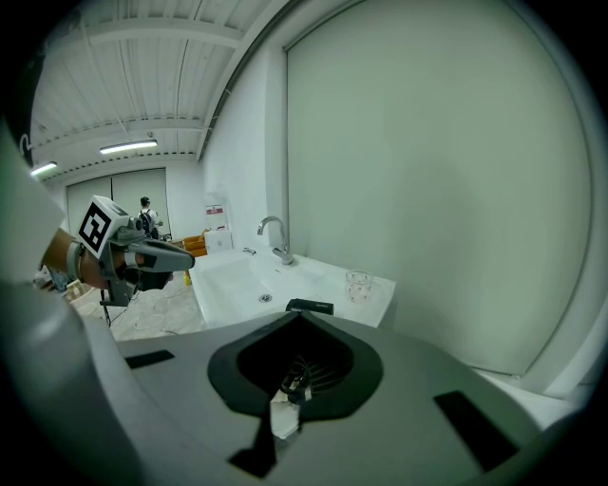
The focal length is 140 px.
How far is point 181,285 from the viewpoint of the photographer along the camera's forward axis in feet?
6.49

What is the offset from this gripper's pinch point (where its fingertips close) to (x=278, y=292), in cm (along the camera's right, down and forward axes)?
(-12.1, 20.6, 59.1)

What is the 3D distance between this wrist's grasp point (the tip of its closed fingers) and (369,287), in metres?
0.39

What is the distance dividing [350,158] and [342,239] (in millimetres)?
406

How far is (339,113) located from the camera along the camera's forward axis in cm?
58.0

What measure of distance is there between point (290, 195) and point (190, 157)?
15.191ft

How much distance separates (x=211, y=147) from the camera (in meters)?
2.18

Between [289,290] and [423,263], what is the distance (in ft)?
1.89

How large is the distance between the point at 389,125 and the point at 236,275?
3.672ft

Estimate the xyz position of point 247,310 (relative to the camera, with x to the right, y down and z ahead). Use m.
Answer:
(-0.262, 0.320, 0.602)

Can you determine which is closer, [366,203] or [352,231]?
[366,203]

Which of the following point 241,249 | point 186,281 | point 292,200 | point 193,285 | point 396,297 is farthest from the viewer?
point 186,281

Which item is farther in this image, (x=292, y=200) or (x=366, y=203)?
(x=292, y=200)

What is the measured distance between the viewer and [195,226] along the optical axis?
3726mm

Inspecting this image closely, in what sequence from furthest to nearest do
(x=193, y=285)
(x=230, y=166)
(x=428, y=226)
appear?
(x=230, y=166), (x=193, y=285), (x=428, y=226)

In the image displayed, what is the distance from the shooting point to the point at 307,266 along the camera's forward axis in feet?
2.30

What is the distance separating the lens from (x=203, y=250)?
1939mm

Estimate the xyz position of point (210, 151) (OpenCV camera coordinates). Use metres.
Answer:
(-1.880, -1.817, 2.298)

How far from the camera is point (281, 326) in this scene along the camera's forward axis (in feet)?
0.28

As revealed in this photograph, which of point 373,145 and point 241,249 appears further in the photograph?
point 241,249

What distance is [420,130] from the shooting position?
369mm

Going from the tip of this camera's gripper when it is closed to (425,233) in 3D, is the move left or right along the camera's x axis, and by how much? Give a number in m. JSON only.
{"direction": "right", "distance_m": 0.465}

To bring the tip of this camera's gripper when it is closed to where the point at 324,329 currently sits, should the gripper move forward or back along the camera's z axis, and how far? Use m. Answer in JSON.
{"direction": "back", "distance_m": 0.028}

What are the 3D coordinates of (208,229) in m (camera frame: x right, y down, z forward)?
(-1.265, -0.167, 1.693)

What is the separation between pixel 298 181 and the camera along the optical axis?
0.88 m

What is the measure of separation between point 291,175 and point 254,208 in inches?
14.86

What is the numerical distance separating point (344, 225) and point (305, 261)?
0.27m
